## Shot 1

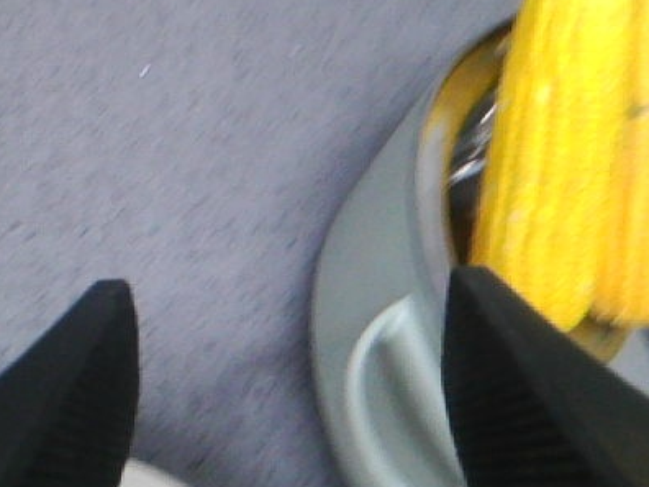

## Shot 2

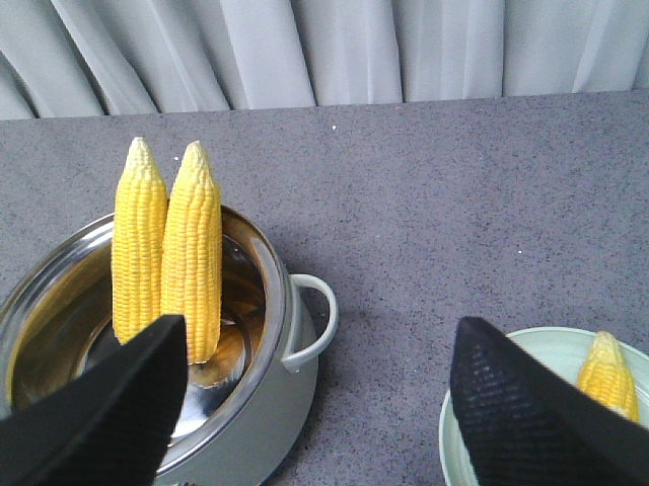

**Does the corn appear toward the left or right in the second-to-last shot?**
right

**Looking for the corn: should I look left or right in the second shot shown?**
left

